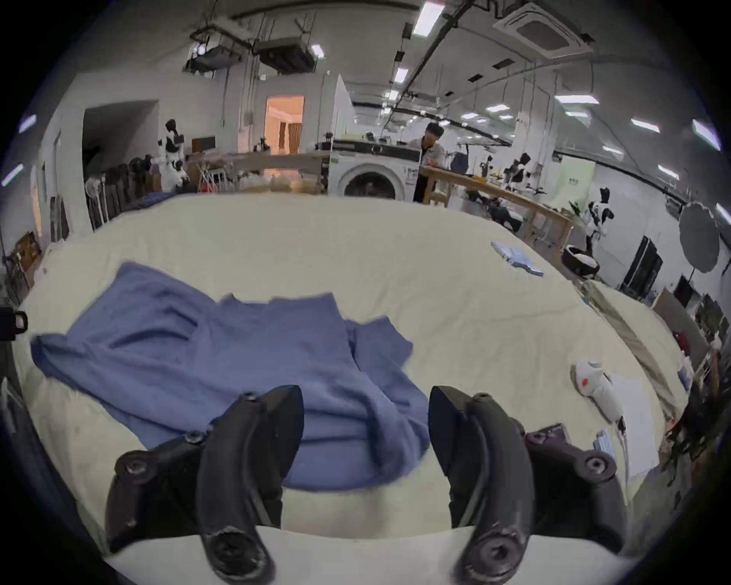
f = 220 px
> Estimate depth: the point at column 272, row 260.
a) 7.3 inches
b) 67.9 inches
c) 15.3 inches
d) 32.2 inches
c
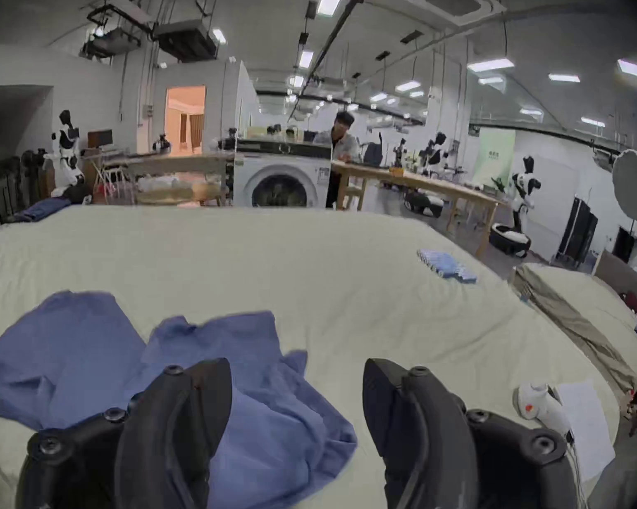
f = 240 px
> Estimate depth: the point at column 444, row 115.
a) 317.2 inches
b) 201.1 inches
b
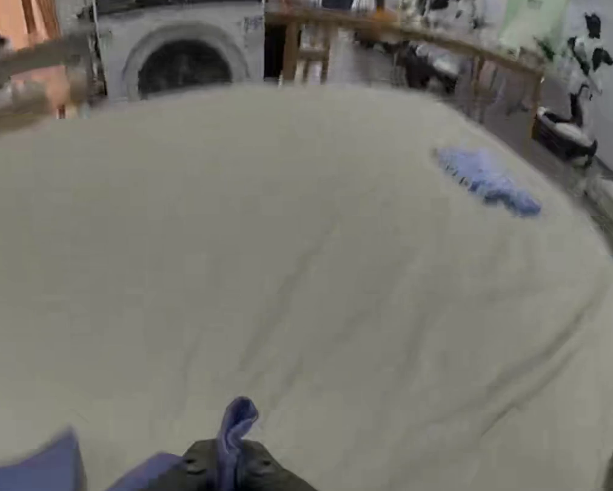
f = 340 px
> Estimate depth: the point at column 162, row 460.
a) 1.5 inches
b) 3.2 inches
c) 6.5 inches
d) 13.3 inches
c
